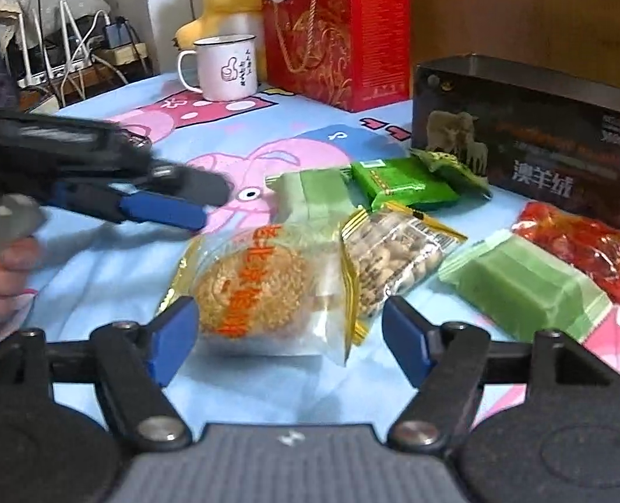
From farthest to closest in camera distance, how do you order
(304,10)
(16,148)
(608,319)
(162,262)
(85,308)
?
1. (304,10)
2. (162,262)
3. (85,308)
4. (608,319)
5. (16,148)

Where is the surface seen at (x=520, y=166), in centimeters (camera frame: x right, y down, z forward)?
(16.3, -6.1, 30.2)

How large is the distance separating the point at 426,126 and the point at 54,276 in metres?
0.317

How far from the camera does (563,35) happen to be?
0.376 m

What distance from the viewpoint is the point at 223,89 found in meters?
0.563

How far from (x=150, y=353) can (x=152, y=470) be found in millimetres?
46

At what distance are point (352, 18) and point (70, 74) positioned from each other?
0.645m

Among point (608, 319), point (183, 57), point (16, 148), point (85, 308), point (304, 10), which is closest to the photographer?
point (16, 148)

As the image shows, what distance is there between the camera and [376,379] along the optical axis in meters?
0.191

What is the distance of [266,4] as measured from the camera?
22.07 inches

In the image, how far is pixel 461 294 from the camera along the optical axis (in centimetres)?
22.8

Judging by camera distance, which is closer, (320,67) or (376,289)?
(376,289)

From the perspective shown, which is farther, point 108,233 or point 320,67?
point 320,67

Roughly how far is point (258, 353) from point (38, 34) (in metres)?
0.886

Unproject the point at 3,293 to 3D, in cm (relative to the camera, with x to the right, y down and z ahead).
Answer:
(-17.1, 2.9, 20.1)

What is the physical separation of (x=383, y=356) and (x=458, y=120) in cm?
21.6

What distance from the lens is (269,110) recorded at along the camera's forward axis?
0.520 meters

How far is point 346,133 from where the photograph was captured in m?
0.437

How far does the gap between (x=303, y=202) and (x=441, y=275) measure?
0.103 meters

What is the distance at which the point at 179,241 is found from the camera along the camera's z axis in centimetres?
29.3

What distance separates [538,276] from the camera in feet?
0.656

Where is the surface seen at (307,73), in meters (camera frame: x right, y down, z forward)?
(-0.002, -0.236, 0.545)

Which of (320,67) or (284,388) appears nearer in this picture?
(284,388)
